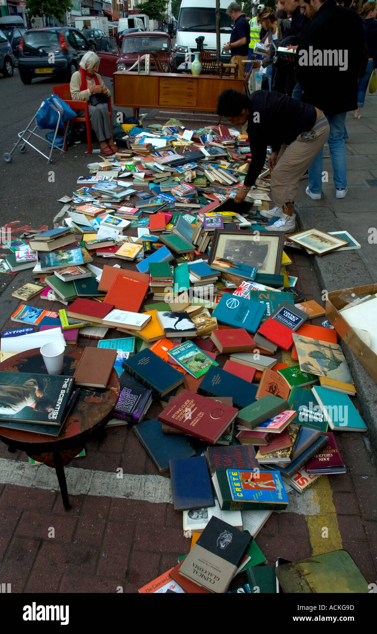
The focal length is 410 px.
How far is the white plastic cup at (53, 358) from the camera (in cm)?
205.1
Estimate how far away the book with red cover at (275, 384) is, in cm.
268.8
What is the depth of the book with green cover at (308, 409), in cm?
257.2
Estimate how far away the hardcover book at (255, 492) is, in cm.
205.9
